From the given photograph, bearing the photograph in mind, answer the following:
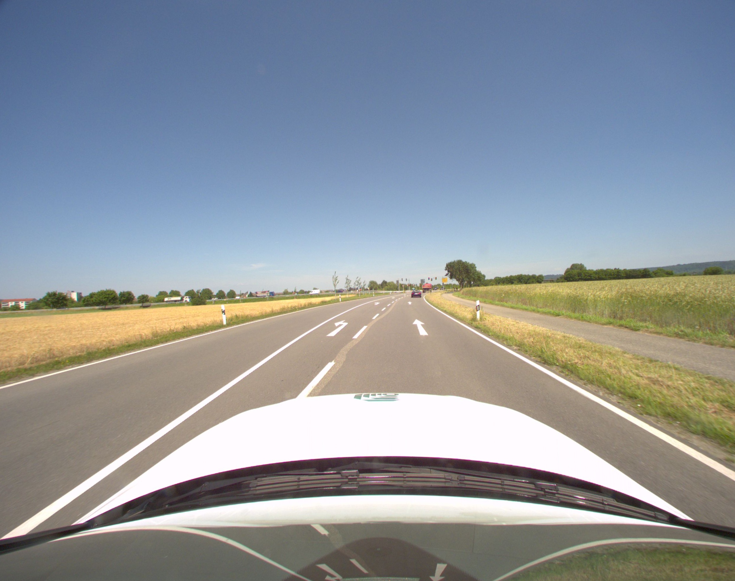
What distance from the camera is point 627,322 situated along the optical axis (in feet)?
32.3

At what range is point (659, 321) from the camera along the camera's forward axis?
10524 mm

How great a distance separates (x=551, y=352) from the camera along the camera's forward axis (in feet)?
19.2

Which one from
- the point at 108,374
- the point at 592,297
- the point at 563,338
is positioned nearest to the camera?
the point at 108,374

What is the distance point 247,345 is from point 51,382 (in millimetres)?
3548

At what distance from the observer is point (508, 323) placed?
10650 mm

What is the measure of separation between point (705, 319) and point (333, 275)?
56330 millimetres

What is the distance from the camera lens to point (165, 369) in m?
5.47

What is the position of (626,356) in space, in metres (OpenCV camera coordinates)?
(5.03, 1.32, 5.45)

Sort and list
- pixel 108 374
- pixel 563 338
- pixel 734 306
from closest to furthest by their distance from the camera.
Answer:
pixel 108 374, pixel 563 338, pixel 734 306

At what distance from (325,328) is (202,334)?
180 inches

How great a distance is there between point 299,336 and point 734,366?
9.84 m

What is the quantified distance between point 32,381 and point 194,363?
249 centimetres

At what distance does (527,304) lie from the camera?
826 inches

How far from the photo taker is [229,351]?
7034 mm

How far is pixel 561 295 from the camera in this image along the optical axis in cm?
1722

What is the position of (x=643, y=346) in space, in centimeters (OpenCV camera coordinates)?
(657, 138, 668)

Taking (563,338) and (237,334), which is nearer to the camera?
(563,338)

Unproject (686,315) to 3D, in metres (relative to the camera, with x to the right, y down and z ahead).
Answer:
(10.74, 0.90, 9.40)

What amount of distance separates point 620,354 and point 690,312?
6885 mm

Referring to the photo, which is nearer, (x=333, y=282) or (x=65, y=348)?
(x=65, y=348)

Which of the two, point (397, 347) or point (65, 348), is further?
point (65, 348)

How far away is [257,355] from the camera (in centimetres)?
647
